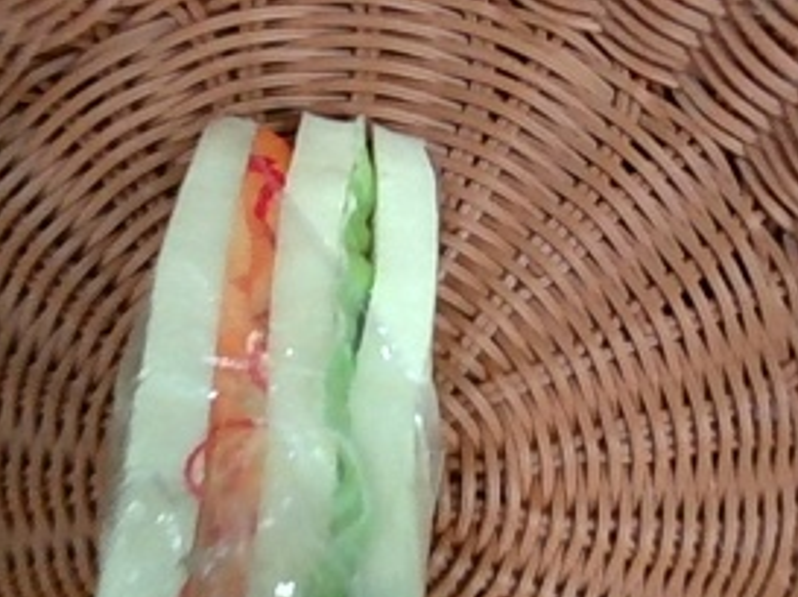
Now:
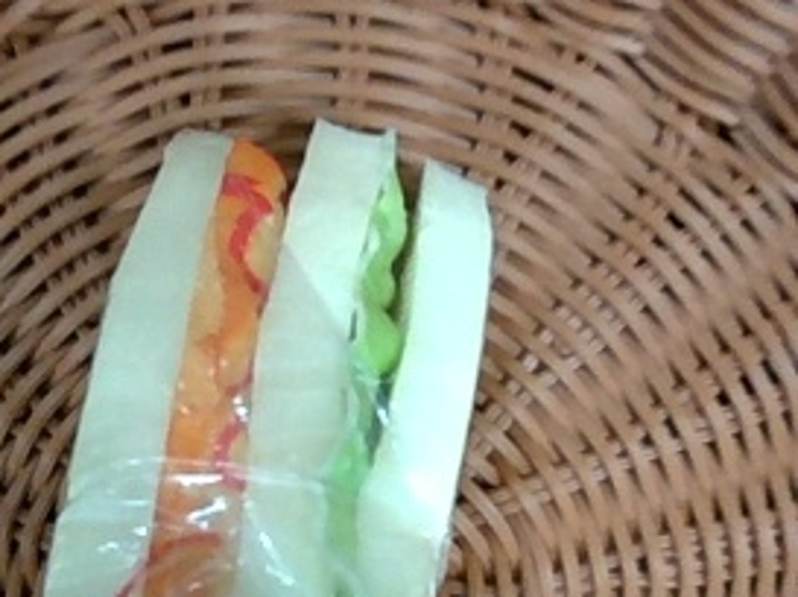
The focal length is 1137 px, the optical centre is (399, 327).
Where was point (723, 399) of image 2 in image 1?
[667, 310]
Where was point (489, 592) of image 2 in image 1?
[479, 466]
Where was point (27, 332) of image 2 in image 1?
[110, 261]
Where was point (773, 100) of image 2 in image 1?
[703, 68]
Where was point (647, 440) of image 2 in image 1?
[605, 343]
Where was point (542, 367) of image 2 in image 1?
[520, 284]
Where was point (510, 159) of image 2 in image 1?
[493, 118]
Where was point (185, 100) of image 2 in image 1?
[234, 75]
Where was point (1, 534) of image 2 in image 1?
[91, 422]
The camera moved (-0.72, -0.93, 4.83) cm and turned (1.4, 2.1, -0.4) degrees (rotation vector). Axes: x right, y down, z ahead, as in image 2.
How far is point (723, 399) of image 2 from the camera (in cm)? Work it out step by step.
Same point in image 1: (667, 310)
Lens distortion: small
Corrected for the turn = (667, 310) rotated by (-1.4, -2.1, 0.4) degrees = (623, 340)
Shift in x = 623 - 723 = -100 px
Pixels from centre = 623 - 399 = 224 px
Depth = (focal length * move right - pixels from centre * move ahead) / shift = (1137 * (-0.72) - 224 * 4.83) / (-100) = (-818.64 - 1081.92) / (-100) = -1900.56 / (-100) = 19.0 cm
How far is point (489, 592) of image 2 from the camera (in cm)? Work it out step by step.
Same point in image 1: (479, 466)
Lens distortion: small
Corrected for the turn = (479, 466) rotated by (-1.4, -2.1, 0.4) degrees = (436, 494)
Shift in y = 494 - 592 = -98 px
Pixels from centre = 494 - 327 = 167 px
Depth = (focal length * move down - pixels from centre * move ahead) / shift = (1137 * (-0.93) - 167 * 4.83) / (-98) = (-1057.41 - 806.61) / (-98) = -1864.02 / (-98) = 19.0 cm
